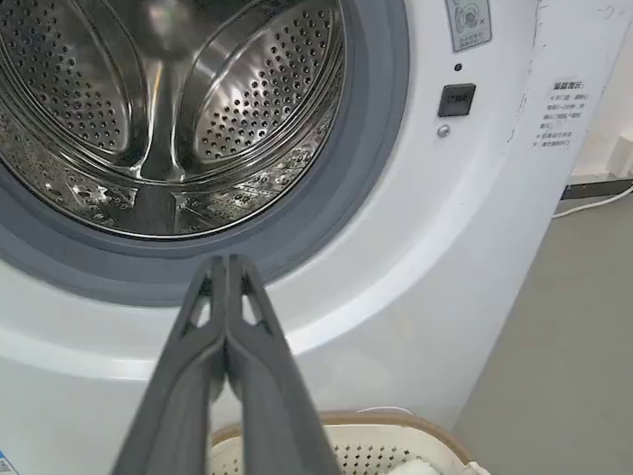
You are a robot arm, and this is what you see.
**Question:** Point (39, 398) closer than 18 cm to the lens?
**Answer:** No

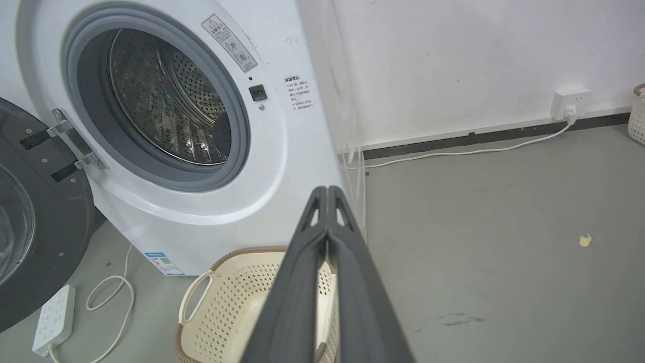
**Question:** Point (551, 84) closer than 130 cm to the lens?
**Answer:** Yes

